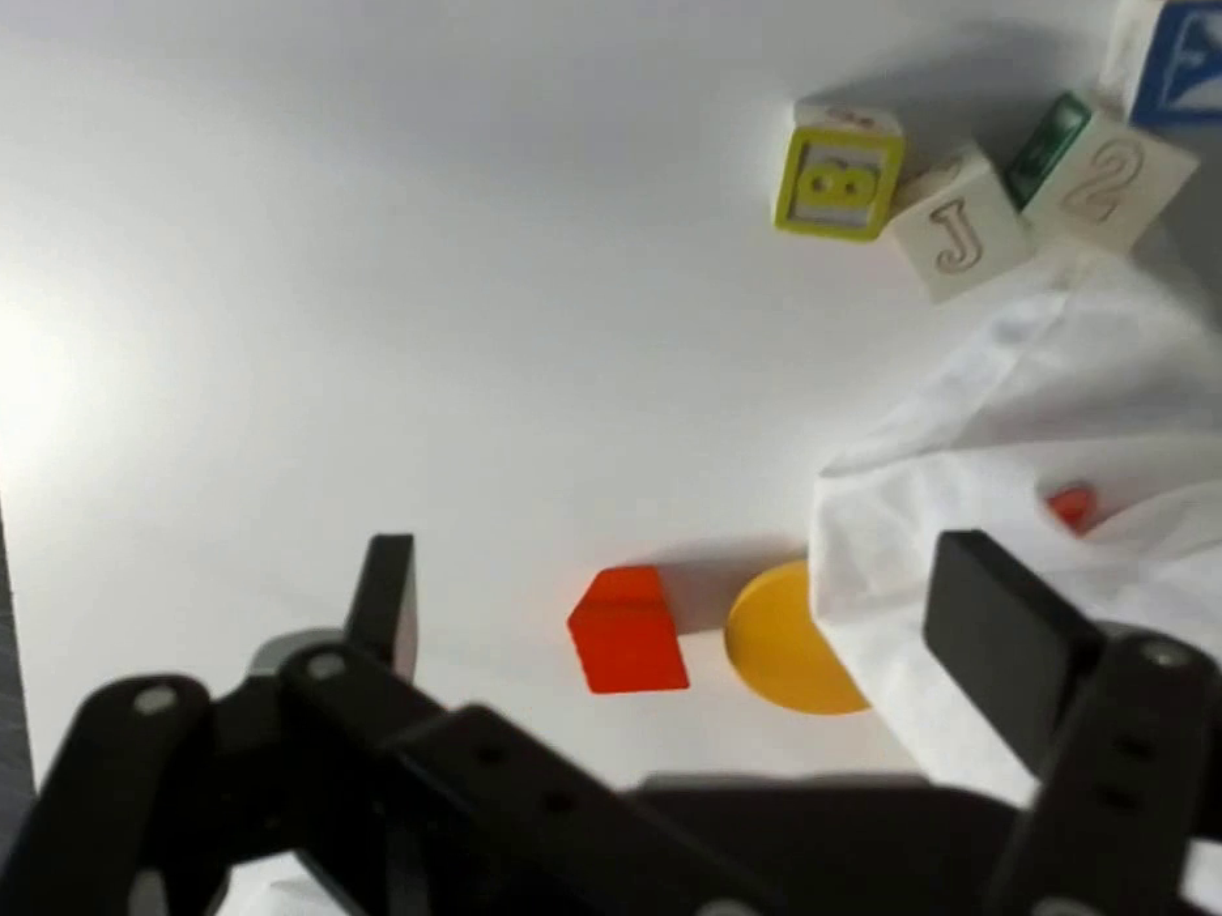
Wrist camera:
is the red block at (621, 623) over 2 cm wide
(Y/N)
Y

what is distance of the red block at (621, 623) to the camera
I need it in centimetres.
37.0 cm

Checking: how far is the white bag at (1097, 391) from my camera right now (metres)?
0.277 m

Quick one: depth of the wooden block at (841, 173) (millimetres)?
263 mm

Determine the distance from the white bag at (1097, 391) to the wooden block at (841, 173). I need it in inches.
3.9 in

